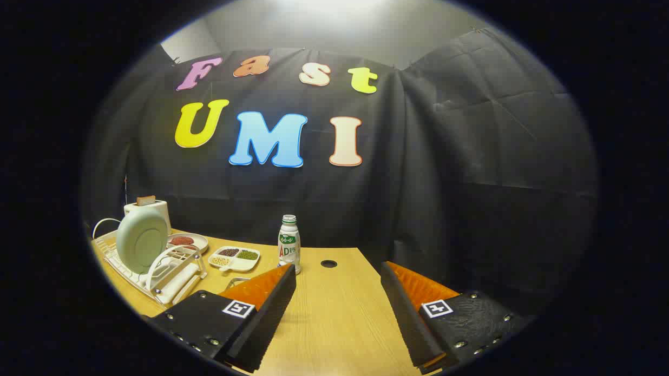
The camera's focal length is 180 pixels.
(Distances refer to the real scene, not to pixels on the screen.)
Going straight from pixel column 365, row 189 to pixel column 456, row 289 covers 71.5 centimetres.
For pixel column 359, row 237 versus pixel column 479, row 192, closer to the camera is pixel column 479, row 192.
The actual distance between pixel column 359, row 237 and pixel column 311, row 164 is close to 49.3 centimetres.
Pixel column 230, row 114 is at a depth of 73.4 centimetres.
